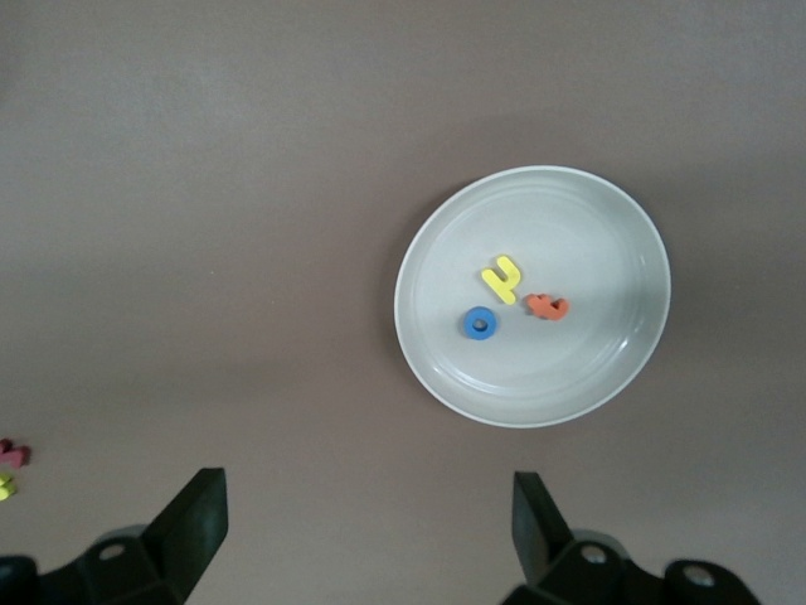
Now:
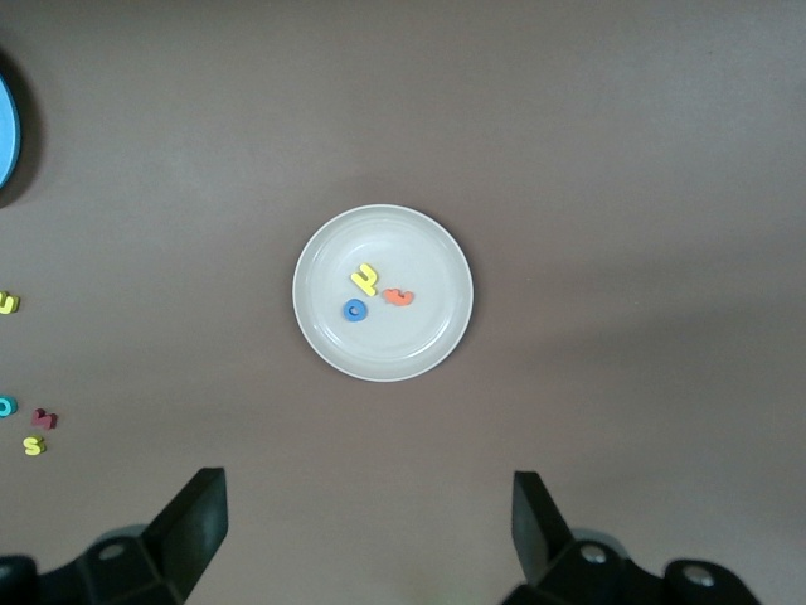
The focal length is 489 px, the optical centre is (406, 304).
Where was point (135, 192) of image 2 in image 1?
[141, 124]
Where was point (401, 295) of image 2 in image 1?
[551, 304]
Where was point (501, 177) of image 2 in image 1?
[733, 129]
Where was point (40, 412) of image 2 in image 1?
[6, 445]
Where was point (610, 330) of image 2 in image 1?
out of view
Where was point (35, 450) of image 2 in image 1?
[3, 494]
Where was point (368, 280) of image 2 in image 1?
[507, 281]
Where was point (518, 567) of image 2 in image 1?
on the gripper
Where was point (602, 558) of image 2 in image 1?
on the gripper
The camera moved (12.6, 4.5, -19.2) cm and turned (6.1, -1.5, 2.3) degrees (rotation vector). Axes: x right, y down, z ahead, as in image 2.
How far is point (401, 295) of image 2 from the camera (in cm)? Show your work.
In image 1: (551, 304)
Lens distortion: small
Corrected for the turn = (551, 304) rotated by (-6.1, 1.5, -2.3) degrees = (567, 350)
Shift in x = 567 - 401 = 166 px
Pixels from centre = 567 - 406 = 161 px
Depth = (focal length * move right - pixels from centre * move ahead) / shift = (489 * 12.6 - 161 * (-19.2)) / 166 = (6161.4 - (-3091.2)) / 166 = 9252.6 / 166 = 55.7 cm
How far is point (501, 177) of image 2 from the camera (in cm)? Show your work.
In image 1: (733, 129)
Lens distortion: small
Corrected for the turn = (733, 129) rotated by (-6.1, 1.5, -2.3) degrees = (734, 170)
Shift in x = 734 - 501 = 233 px
Pixels from centre = 734 - 406 = 328 px
Depth = (focal length * move right - pixels from centre * move ahead) / shift = (489 * 12.6 - 328 * (-19.2)) / 233 = (6161.4 - (-6297.6)) / 233 = 12459 / 233 = 53.5 cm
